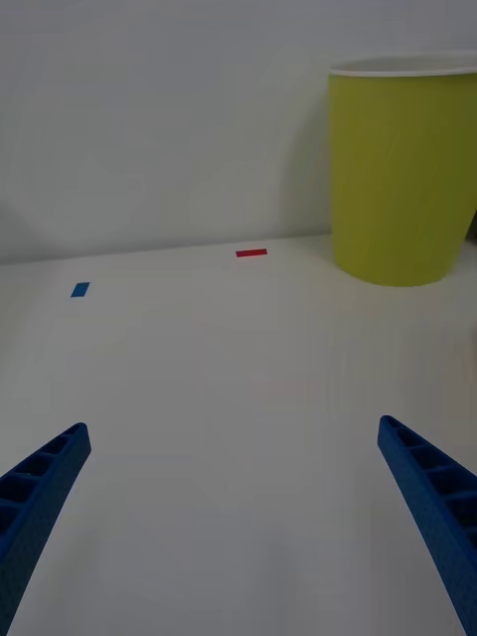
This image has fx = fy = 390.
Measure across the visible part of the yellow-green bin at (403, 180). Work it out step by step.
Physical size ≈ 28.2 cm
Opposite edges: (402, 58), (402, 285)
Size in pixels = 285 - 58 = 227 px
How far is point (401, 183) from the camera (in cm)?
39.7
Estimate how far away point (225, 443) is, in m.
0.31
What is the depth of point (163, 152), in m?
0.54
